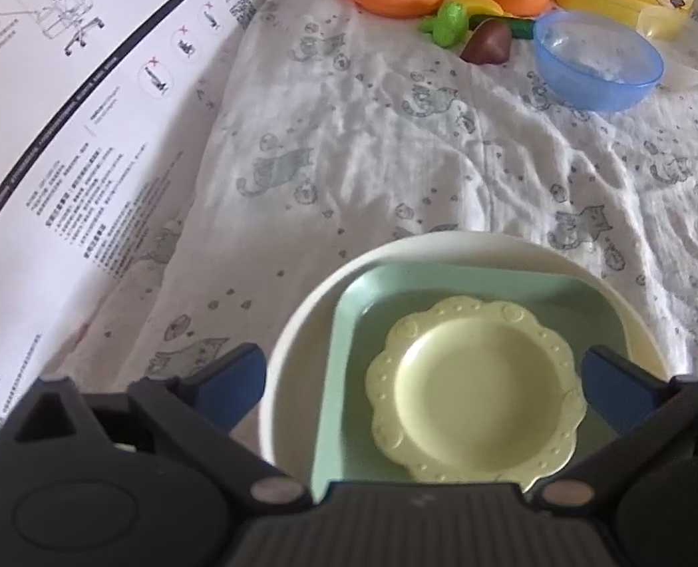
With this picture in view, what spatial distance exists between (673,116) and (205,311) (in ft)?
1.26

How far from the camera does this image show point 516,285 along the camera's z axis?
0.24 metres

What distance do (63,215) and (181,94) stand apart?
14.0 centimetres

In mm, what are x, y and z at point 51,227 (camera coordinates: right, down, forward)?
(-182, -28, 260)

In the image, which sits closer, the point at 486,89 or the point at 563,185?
the point at 563,185

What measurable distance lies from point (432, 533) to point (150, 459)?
0.04m

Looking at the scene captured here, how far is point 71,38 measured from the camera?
27.3 cm

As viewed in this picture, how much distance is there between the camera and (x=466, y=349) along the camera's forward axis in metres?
0.23

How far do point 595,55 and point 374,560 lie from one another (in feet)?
1.46

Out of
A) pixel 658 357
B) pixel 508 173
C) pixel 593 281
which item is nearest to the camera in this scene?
pixel 658 357

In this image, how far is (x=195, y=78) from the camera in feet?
1.19

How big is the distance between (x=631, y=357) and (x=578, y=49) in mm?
299

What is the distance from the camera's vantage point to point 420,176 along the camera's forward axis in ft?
0.97

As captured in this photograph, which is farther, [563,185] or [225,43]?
[225,43]

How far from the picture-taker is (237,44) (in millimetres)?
407

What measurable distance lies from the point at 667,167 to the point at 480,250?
180 millimetres

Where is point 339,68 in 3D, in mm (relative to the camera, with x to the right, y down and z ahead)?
(-11, -163, 353)

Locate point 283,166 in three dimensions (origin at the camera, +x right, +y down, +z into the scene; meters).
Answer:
(-0.042, -0.072, 0.302)

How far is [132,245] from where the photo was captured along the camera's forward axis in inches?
11.96

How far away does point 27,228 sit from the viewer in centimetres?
24.8

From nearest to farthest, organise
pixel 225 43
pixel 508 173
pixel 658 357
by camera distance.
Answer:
pixel 658 357, pixel 508 173, pixel 225 43

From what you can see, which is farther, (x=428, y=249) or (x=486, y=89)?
(x=486, y=89)

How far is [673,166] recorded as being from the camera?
0.30 m
